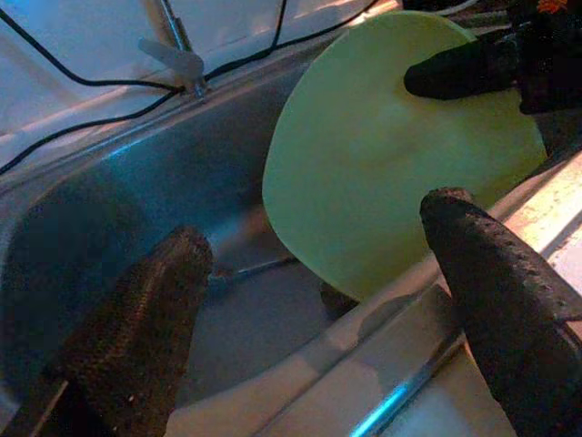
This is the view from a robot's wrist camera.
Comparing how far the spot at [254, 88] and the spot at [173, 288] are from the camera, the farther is the spot at [254, 88].
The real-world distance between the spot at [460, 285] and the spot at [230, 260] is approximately 40.3 cm.
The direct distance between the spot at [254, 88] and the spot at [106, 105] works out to 18.3 cm.
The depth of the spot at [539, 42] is 18.3 cm.
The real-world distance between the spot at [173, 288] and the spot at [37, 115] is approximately 46.0 cm.
